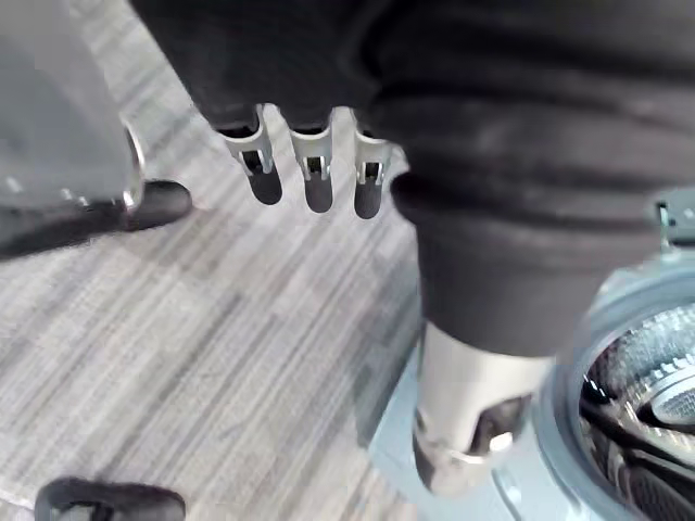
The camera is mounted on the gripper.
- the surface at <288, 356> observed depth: 22.3 inches.
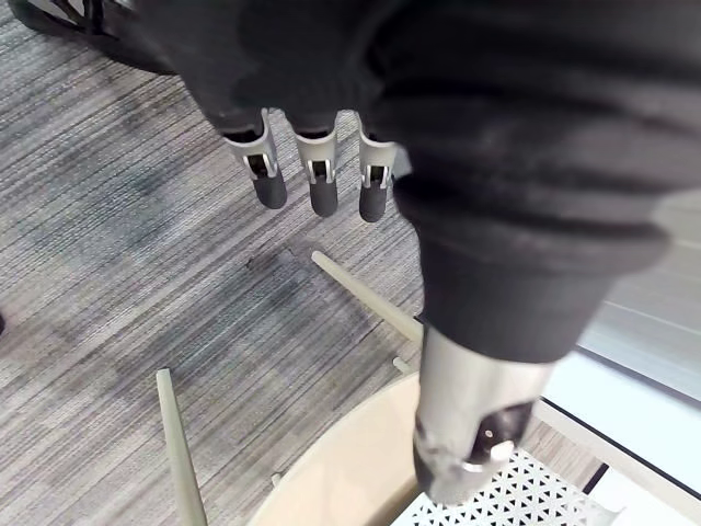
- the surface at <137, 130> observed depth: 18.1 inches.
